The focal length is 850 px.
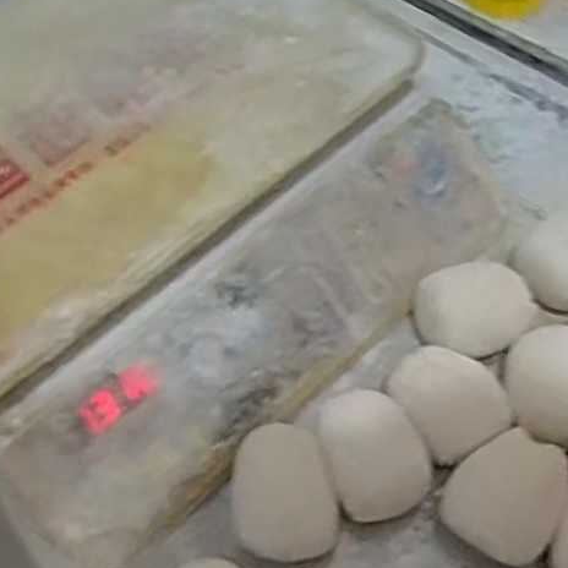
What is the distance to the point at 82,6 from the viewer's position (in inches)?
21.25

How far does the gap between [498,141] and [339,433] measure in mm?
257

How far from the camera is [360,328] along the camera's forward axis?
496 millimetres

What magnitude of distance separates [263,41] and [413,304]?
18.2 centimetres

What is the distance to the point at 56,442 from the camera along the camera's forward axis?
416mm

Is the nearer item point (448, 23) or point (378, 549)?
point (378, 549)

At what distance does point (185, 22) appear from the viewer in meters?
0.526

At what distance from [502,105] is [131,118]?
26.9 centimetres

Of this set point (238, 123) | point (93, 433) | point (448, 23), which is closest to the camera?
point (93, 433)

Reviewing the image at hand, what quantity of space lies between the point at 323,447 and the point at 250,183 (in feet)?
0.472

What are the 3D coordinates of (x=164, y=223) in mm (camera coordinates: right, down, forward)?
(-63, -32, 442)

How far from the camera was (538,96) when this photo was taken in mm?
605

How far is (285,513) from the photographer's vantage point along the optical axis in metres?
0.438

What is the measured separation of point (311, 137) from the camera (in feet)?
1.509

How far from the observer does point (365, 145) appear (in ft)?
1.597

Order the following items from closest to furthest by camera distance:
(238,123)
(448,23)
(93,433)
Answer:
1. (93,433)
2. (238,123)
3. (448,23)

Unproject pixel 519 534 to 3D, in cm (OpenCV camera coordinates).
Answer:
(11.4, 12.1, 42.2)

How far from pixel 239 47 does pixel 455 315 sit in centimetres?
20.5

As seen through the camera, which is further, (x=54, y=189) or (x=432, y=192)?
(x=432, y=192)

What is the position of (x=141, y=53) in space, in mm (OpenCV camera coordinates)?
(-88, -142, 514)

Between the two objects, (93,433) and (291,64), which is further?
(291,64)

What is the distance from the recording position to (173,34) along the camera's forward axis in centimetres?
52.2

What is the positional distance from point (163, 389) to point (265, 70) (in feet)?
0.642
